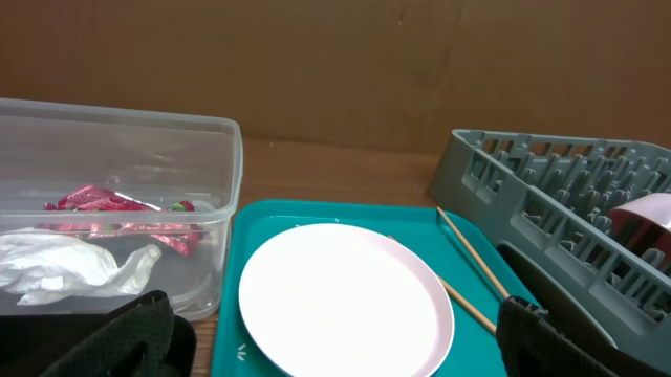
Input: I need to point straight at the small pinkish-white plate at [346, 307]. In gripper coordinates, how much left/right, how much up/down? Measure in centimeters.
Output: It's 0.9 cm to the right and 15.5 cm down.
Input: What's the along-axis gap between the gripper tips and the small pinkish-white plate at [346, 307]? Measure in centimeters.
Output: 15.4 cm or so.
